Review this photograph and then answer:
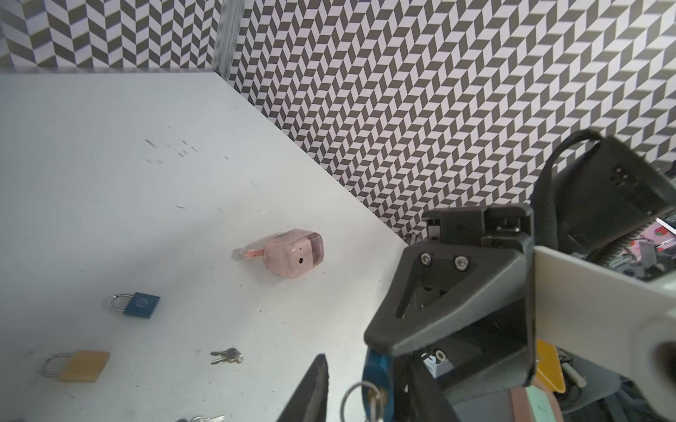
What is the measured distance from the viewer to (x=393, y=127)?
0.637 m

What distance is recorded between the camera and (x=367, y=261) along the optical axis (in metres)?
0.564

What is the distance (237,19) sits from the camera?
0.592 metres

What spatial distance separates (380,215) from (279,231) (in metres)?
0.397

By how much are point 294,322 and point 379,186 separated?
0.477m

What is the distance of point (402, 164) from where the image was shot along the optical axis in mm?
683

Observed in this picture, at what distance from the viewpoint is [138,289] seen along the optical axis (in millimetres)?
286

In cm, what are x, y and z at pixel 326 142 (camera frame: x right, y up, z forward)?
(-11.3, 25.0, 70.9)

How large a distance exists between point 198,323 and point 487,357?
1.104 feet

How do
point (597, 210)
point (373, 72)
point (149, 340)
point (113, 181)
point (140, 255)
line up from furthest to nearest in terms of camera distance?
point (373, 72)
point (113, 181)
point (140, 255)
point (149, 340)
point (597, 210)

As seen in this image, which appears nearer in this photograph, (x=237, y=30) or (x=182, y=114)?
(x=182, y=114)

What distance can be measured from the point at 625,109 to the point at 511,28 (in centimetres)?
28.1

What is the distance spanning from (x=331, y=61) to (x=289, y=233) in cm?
45.0

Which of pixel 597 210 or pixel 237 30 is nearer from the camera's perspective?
pixel 597 210

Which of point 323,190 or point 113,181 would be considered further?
point 323,190

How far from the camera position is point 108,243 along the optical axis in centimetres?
29.4

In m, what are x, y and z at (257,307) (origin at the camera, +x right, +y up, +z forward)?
(-0.163, -0.107, 0.357)

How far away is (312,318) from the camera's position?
0.400 metres

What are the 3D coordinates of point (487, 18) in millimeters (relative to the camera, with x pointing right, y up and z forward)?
(245, 407, 478)

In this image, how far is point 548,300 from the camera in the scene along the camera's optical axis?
12.8 centimetres

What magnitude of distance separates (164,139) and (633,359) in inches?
23.76

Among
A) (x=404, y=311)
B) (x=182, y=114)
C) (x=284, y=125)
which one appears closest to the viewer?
(x=404, y=311)

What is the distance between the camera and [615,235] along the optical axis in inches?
5.58
